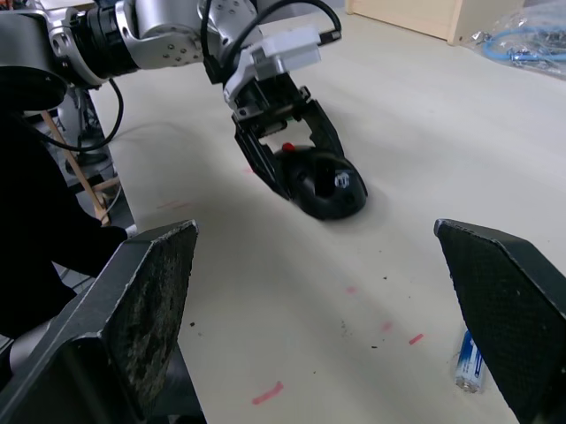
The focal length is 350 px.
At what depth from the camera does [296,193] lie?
11.99 inches

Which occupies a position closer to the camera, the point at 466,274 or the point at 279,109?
the point at 466,274

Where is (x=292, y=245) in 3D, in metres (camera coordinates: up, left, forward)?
(-0.032, -0.007, 0.297)

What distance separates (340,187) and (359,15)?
755 mm

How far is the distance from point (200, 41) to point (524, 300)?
1.022 feet

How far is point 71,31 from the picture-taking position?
299 mm

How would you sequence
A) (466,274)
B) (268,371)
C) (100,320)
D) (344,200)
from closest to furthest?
1. (100,320)
2. (466,274)
3. (268,371)
4. (344,200)

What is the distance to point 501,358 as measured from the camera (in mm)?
72

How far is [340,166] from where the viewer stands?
0.30m

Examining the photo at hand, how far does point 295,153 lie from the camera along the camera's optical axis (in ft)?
1.04

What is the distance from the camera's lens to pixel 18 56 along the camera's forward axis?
29.2 centimetres

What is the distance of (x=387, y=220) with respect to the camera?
12.26 inches

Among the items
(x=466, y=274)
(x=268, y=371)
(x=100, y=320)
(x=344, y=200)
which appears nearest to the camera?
(x=100, y=320)

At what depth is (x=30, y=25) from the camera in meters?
0.30

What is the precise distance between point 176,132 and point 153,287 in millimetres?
411

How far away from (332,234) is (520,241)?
0.23 m

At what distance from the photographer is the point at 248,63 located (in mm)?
266

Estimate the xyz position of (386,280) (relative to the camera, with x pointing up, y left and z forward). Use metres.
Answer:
(-0.055, -0.078, 0.262)

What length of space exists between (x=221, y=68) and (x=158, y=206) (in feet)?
0.48

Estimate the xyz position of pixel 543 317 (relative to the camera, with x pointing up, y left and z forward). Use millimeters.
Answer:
(-20, -46, 61)

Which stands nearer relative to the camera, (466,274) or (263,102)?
(466,274)

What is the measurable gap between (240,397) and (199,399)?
25mm

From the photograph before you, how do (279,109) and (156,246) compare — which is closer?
(156,246)
